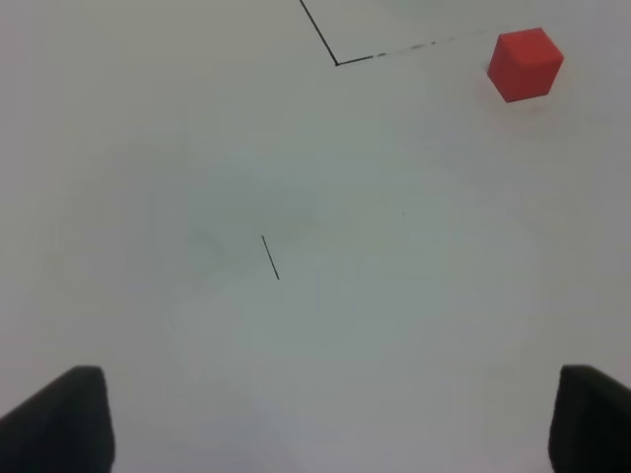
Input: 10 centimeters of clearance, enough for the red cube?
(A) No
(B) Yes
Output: B
